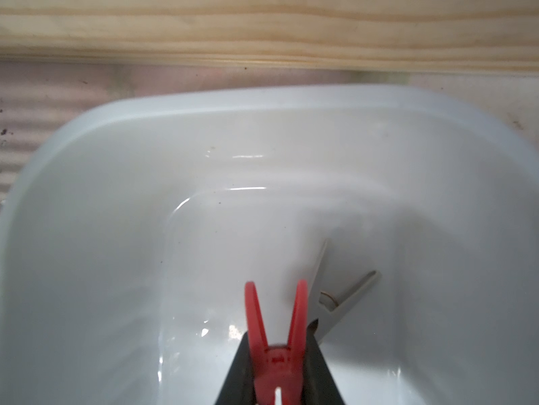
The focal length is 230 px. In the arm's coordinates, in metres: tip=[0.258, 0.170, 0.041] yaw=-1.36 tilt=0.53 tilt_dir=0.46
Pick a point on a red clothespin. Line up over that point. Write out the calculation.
Red clothespin: pixel (277, 373)
Going straight down, the gripper lands at: (274, 340)
Offset right in the picture ≈ 0.004 m
Offset up in the picture ≈ 0.000 m
Picture right, in the arm's axes = (cos(yaw), sin(yaw)) = (cos(-1.36), sin(-1.36)) = (0.209, -0.978)
Picture up, in the arm's axes = (-sin(yaw), cos(yaw)) = (0.978, 0.209)
Move = offset right × picture right + offset up × picture up = 0.004 × (0.209, -0.978) + 0.000 × (0.978, 0.209) = (0.001, -0.004) m
New position = tip + move = (0.258, 0.170) + (0.001, -0.004) = (0.259, 0.166) m
Length of the move = √(0.001² + (-0.004)²) = 0.004 m
Lined up before moving (within 0.02 m)? 0.004 < 0.02, so yes
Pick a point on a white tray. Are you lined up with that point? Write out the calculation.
White tray: pixel (86, 175)
Going straight down, the gripper lands at: (274, 340)
Offset right in the picture ≈ -0.060 m
Offset up in the picture ≈ 0.060 m
Picture right, in the arm's axes = (cos(yaw), sin(yaw)) = (cos(-1.36), sin(-1.36)) = (0.209, -0.978)
Picture up, in the arm's axes = (-sin(yaw), cos(yaw)) = (0.978, 0.209)
Move = offset right × picture right + offset up × picture up = -0.060 × (0.209, -0.978) + 0.060 × (0.978, 0.209) = (0.046, 0.071) m
New position = tip + move = (0.258, 0.170) + (0.046, 0.071) = (0.304, 0.241) m
Length of the move = √(0.046² + 0.071²) = 0.085 m
Lined up (within 0.02 m)? 0.085 ≥ 0.02, so no
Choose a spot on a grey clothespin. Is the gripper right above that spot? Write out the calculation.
Grey clothespin: pixel (341, 298)
Going straight down, the gripper lands at: (274, 340)
Offset right in the picture ≈ 0.031 m
Offset up in the picture ≈ 0.010 m
Picture right, in the arm's axes = (cos(yaw), sin(yaw)) = (cos(-1.36), sin(-1.36)) = (0.209, -0.978)
Picture up, in the arm's axes = (-sin(yaw), cos(yaw)) = (0.978, 0.209)
Move = offset right × picture right + offset up × picture up = 0.031 × (0.209, -0.978) + 0.010 × (0.978, 0.209) = (0.016, -0.028) m
New position = tip + move = (0.258, 0.170) + (0.016, -0.028) = (0.274, 0.142) m
Length of the move = √(0.016² + (-0.028)²) = 0.032 m
Lined up (within 0.02 m)? 0.032 ≥ 0.02, so no
